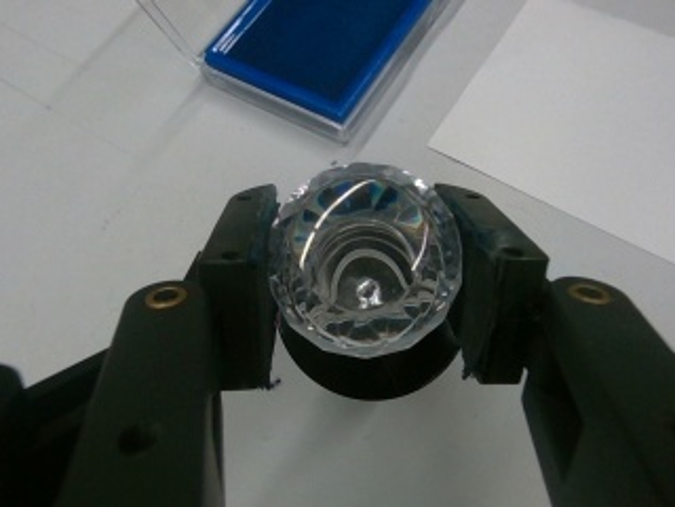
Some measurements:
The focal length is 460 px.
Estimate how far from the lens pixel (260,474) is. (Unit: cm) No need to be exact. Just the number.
17

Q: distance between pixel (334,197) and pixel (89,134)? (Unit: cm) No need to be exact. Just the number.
19

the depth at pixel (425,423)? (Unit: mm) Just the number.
165

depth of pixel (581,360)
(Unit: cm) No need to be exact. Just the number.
7

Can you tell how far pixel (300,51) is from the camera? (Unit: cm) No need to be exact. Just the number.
22

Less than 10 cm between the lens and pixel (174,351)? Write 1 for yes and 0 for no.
1

